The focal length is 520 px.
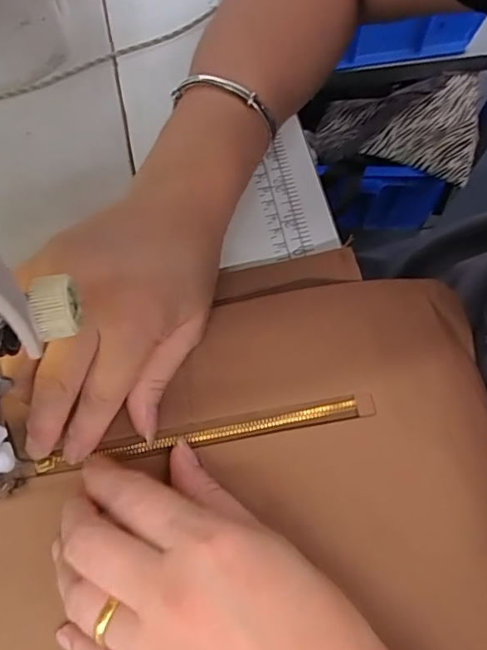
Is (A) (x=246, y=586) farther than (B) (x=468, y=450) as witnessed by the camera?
No

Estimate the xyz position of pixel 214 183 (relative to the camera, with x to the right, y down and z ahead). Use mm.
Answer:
(-15, -73, 266)

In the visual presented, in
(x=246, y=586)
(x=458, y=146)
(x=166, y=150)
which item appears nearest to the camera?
(x=246, y=586)

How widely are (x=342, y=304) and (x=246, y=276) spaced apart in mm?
56

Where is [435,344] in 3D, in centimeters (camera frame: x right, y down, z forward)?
(10.5, 1.0, 29.2)

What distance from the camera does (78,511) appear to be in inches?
8.72

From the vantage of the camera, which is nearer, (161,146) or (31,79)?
(161,146)

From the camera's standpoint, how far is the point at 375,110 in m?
0.847

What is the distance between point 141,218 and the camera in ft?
0.823

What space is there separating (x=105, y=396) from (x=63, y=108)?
0.725 ft

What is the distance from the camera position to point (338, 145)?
85.0 cm

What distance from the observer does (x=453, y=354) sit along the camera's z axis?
297 mm

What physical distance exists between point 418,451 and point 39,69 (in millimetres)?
333

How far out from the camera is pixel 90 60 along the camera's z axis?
0.351m

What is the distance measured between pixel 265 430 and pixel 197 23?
11.21 inches

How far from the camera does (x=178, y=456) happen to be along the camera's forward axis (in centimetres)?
25.5

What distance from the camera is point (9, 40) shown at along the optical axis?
1.031 feet

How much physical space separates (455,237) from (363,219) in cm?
44.5

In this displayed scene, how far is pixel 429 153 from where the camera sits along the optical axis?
2.557ft

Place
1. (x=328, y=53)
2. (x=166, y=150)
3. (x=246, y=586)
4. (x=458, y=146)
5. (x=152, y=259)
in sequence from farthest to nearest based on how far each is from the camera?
(x=458, y=146) → (x=328, y=53) → (x=166, y=150) → (x=152, y=259) → (x=246, y=586)

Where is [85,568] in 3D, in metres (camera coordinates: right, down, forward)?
(-0.062, 0.095, 0.203)
